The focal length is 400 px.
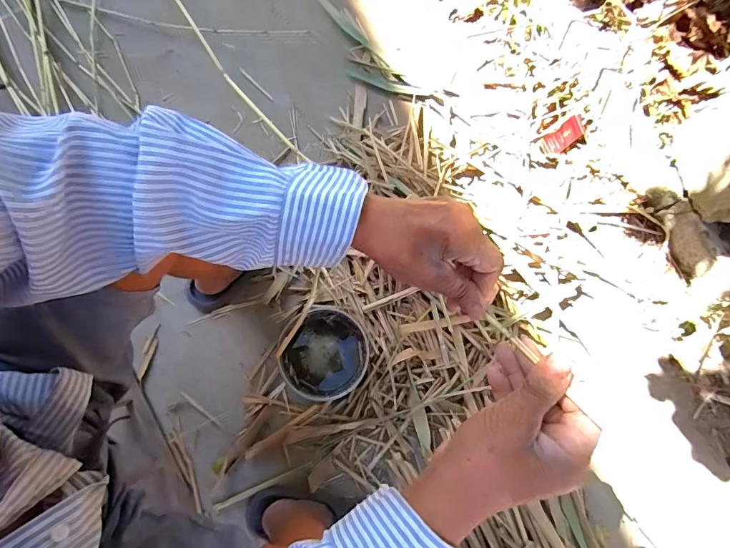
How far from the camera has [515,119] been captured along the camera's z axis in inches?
36.65

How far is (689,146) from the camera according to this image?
79.9 cm

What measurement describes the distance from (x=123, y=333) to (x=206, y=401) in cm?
36.7

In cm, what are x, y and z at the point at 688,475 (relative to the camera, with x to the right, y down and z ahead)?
(63.2, 39.3, 78.9)

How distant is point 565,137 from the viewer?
2.964 ft

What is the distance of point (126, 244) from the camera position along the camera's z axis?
0.31 m

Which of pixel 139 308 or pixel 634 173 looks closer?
pixel 139 308

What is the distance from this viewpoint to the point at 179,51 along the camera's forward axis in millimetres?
934

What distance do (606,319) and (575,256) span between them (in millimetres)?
148

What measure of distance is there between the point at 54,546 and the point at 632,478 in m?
0.92

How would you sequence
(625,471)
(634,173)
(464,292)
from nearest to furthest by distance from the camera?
(464,292)
(625,471)
(634,173)

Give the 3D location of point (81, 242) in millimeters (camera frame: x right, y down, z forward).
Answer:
(-204, -22, 291)

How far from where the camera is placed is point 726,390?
0.82m

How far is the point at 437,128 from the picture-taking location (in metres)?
0.90

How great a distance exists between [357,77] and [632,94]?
0.59m

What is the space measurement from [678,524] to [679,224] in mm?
591

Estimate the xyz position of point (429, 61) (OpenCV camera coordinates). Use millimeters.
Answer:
(150, -495, 944)

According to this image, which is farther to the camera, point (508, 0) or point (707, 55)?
point (508, 0)

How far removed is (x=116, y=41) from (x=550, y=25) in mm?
989

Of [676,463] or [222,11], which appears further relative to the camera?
[222,11]

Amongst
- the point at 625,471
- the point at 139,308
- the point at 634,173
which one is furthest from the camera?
the point at 634,173

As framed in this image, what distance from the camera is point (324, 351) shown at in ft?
2.58

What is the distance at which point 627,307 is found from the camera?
34.08 inches
